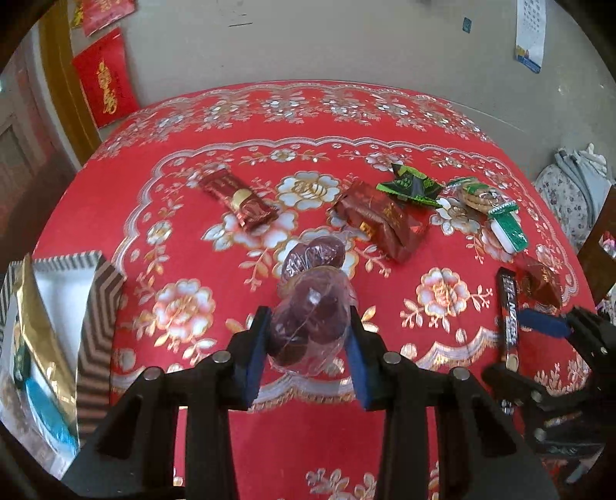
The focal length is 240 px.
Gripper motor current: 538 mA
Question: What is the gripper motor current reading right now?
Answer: The gripper motor current is 538 mA.

Question: What distance separates the green-black wrapper at (410, 185) from the camera in centimetres? Use a full sentence.
Answer: The estimated depth of the green-black wrapper at (410, 185) from the camera is 19.3 cm.

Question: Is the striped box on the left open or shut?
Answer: The striped box is open, with some packets visible inside it.

Question: The spot at pixel (384, 81) — depth in centimetres? Use a full sentence.
Answer: The camera is separated from the spot at pixel (384, 81) by 45.4 cm.

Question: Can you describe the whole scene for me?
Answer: A black gripper is holding a clear wrapped item with dark, rounded contents over a table with a red floral cloth. Several small wrapped snacks are scattered on the table, and an open striped box with more packets sits on the left. Behind the table is a grey wall with red decorations near the upper left.

Question: what is distance of the dark red pouch at (381, 219) to the camera
Give it in centimetres. Use a full sentence.
Answer: Measured from the camera, the dark red pouch at (381, 219) is 17.2 cm away.

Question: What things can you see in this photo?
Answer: Wrapped snacks, a floral tablecloth, a striped box, black gripper fingers, red wall decorations

